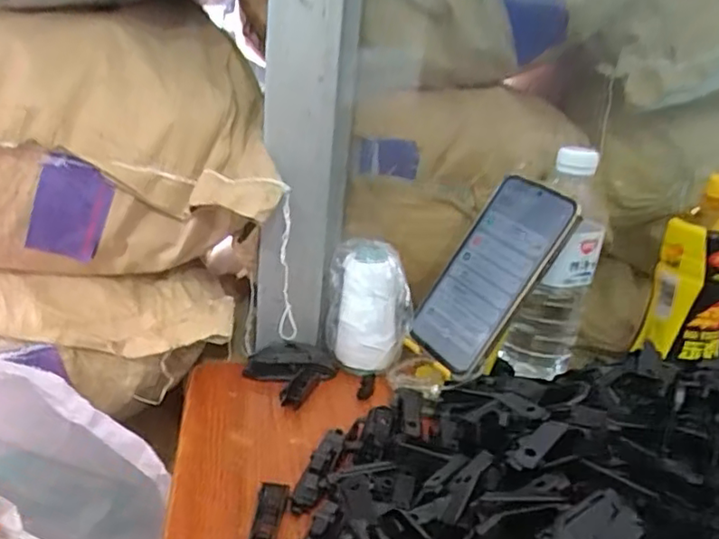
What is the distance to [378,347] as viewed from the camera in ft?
1.780

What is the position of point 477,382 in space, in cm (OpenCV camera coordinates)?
(9.3, 8.9, 49.1)

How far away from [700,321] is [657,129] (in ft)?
0.738

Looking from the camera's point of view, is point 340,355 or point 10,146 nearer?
point 10,146

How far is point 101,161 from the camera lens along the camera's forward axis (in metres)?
0.462

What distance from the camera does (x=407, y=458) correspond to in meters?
0.418

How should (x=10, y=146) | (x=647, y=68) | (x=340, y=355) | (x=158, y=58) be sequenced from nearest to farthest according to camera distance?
(x=10, y=146) → (x=158, y=58) → (x=340, y=355) → (x=647, y=68)

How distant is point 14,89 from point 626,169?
58.9cm

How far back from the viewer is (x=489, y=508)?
0.295 metres

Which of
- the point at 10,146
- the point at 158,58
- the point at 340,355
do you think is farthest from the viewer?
the point at 340,355

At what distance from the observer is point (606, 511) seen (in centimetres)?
27.2

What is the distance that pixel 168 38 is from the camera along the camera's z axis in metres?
0.528

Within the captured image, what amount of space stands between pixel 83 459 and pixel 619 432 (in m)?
0.435

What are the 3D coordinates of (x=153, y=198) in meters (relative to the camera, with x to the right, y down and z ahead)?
(-0.169, -0.058, 0.491)

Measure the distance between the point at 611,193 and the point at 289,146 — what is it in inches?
14.15

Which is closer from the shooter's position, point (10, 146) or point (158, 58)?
point (10, 146)

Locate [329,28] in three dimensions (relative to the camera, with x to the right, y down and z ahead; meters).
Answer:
(-0.026, -0.204, 0.516)

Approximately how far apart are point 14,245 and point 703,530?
1.646ft

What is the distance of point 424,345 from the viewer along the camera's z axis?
0.529 meters

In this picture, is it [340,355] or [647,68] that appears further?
[647,68]

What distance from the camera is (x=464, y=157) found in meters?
0.611

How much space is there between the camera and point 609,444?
0.321 metres

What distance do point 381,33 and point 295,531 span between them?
412 millimetres
